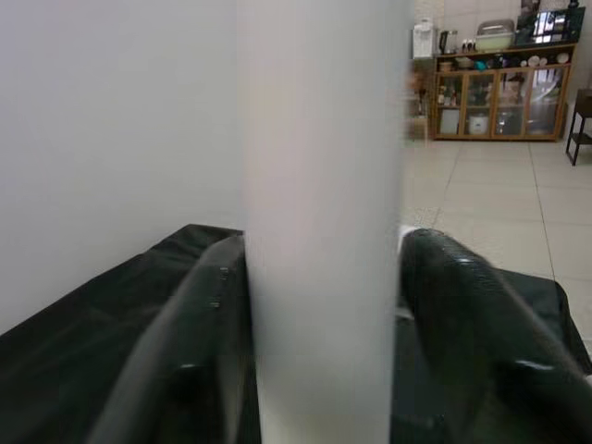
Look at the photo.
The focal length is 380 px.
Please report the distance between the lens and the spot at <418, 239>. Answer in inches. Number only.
3.4
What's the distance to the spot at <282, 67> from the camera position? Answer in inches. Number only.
2.6
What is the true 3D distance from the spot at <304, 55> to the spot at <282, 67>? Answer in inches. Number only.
0.2
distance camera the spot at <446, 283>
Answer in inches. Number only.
2.9
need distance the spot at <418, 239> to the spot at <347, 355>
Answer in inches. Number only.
1.2
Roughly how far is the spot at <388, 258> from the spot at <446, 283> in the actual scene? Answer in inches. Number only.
0.5
